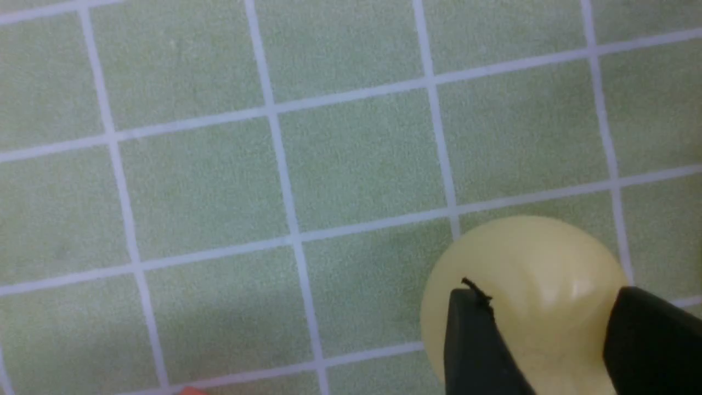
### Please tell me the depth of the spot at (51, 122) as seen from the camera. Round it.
About 15 centimeters from the camera.

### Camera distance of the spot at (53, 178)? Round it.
Its depth is about 15 centimeters.

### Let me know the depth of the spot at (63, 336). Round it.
Maybe 15 centimeters.

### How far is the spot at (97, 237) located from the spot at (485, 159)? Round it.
Close to 12 centimeters.

